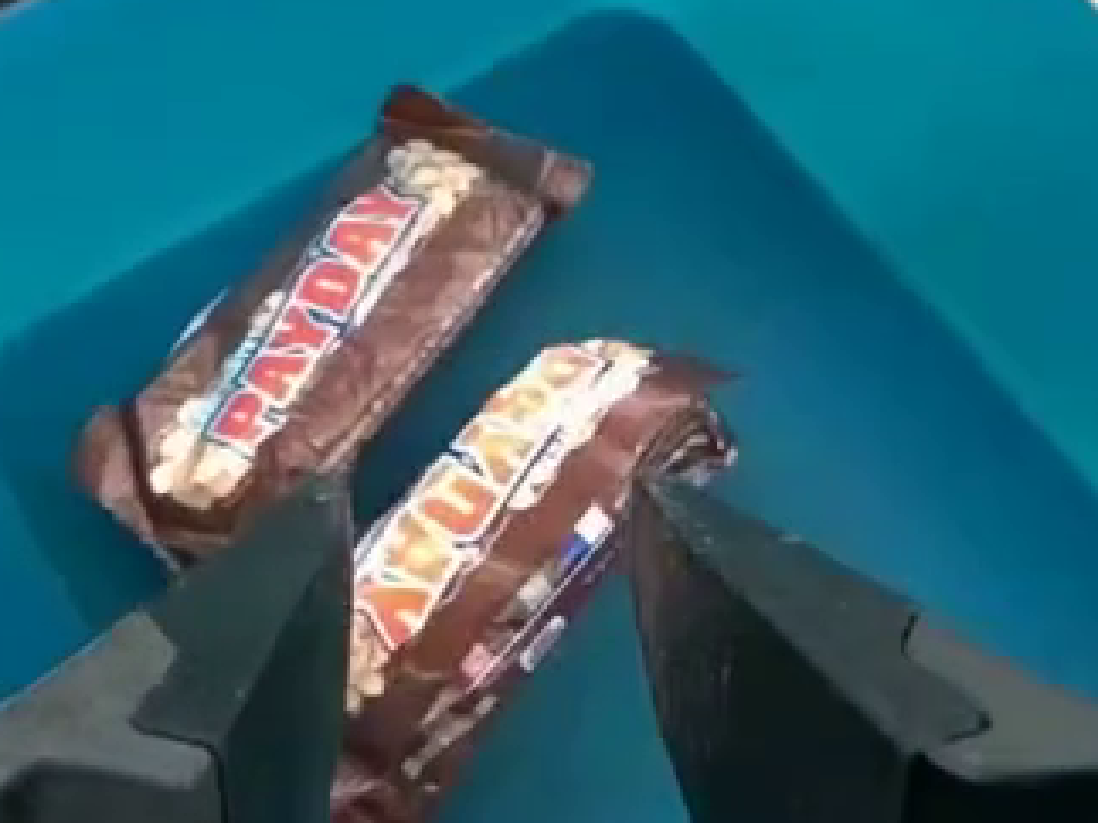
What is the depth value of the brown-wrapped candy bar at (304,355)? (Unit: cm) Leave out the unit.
18.7
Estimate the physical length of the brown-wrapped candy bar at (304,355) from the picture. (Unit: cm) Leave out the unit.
9.7
